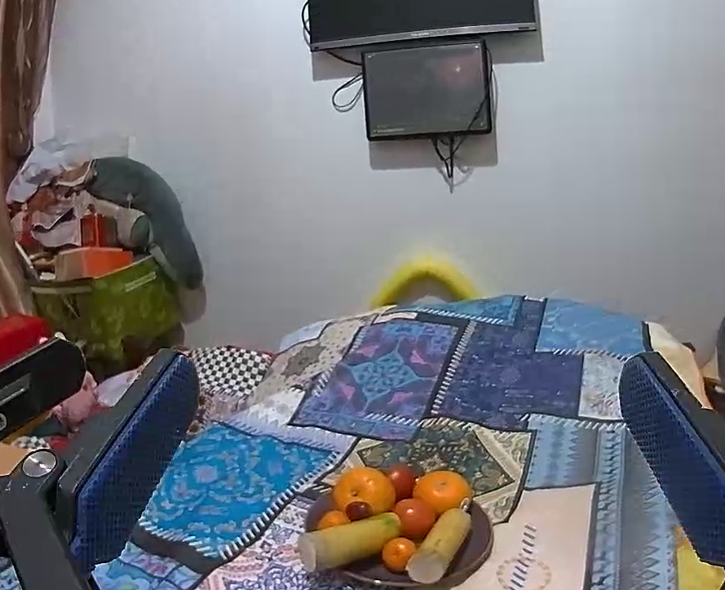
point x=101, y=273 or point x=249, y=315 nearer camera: point x=101, y=273
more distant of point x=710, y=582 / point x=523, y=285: point x=523, y=285
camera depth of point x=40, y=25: 1.67 m
